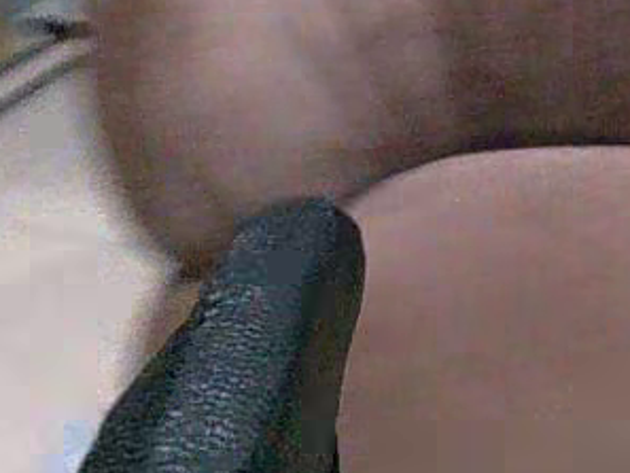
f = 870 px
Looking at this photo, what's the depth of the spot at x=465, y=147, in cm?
87.4 cm

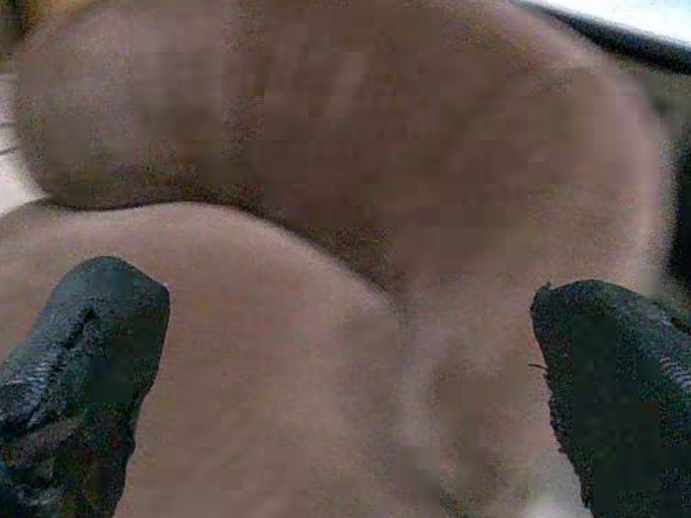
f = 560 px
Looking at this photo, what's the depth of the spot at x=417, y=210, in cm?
67.5 cm

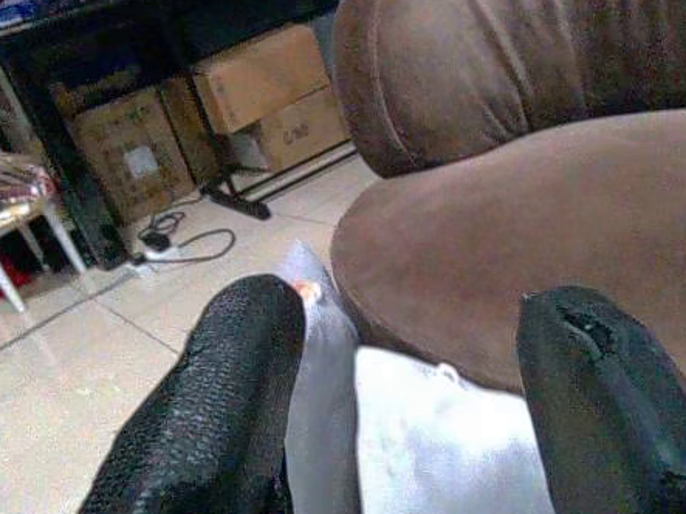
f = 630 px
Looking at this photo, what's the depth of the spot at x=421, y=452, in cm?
44.7 cm

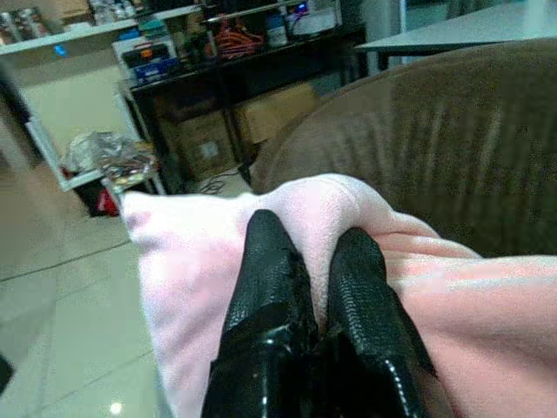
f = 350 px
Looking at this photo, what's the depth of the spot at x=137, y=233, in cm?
13.1 cm

